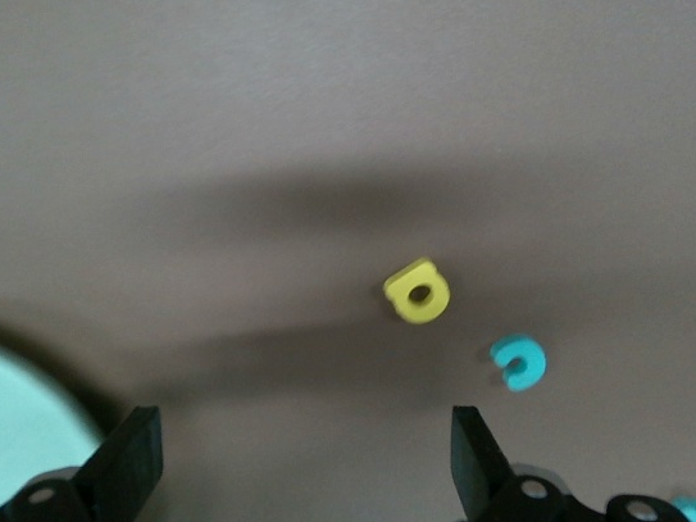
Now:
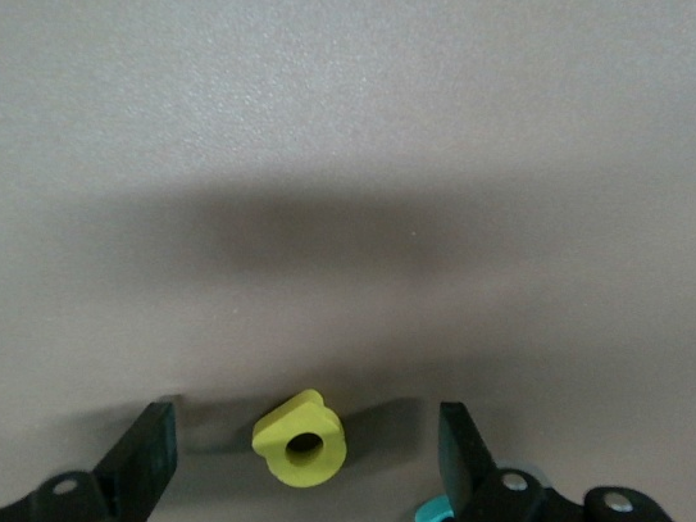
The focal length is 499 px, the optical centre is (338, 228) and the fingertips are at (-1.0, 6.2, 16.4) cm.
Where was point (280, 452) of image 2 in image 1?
[404, 298]
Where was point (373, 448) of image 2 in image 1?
[462, 305]
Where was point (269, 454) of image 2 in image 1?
[396, 299]
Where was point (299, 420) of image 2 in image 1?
[416, 276]
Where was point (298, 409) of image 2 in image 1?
[415, 269]
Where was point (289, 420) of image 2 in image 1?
[409, 276]
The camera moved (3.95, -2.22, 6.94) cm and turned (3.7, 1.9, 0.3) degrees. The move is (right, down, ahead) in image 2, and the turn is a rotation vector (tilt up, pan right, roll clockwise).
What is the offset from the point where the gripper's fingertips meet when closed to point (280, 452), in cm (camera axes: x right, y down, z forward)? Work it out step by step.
In image 1: (404, 298)
Lens distortion: small
With the camera's turn undone = (404, 298) rotated by (-3.7, -1.9, -0.3) degrees = (388, 331)
Parallax in y = 331 - 452 = -121 px
Pixels from centre = 331 - 228 = 103 px
Depth = (focal length × move down - pixels from centre × move ahead) / parallax = (499 × (-2.22) - 103 × 6.94) / (-121) = (-1107.78 - 714.82) / (-121) = -1822.6 / (-121) = 15.1 cm
Right of the camera = (x - centre x) × depth / focal length = (280 - 338) × 15.1 / 499 = -1.8 cm
Down from the camera = (y - centre y) × depth / focal length = (452 - 228) × 15.1 / 499 = 6.8 cm
Offset = (right, down, depth) - fingertips = (-1.8, 6.8, 15.1) - (-1.0, 6.2, 16.4) = (-0.8, 0.6, -1.3) cm
Between the fingers? yes
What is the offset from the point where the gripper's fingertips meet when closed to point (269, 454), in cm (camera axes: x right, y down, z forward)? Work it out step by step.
In image 1: (396, 299)
Lens distortion: small
With the camera's turn undone = (396, 299) rotated by (-3.7, -1.9, -0.3) degrees = (380, 332)
Parallax in y = 332 - 454 = -122 px
Pixels from centre = 332 - 228 = 104 px
Depth = (focal length × move down - pixels from centre × move ahead) / parallax = (499 × (-2.22) - 104 × 6.94) / (-122) = (-1107.78 - 721.76) / (-122) = -1829.54 / (-122) = 15.0 cm
Right of the camera = (x - centre x) × depth / focal length = (269 - 338) × 15.0 / 499 = -2.1 cm
Down from the camera = (y - centre y) × depth / focal length = (454 - 228) × 15.0 / 499 = 6.8 cm
Offset = (right, down, depth) - fingertips = (-2.1, 6.8, 15.0) - (-1.0, 6.2, 16.4) = (-1.1, 0.6, -1.4) cm
Between the fingers? yes
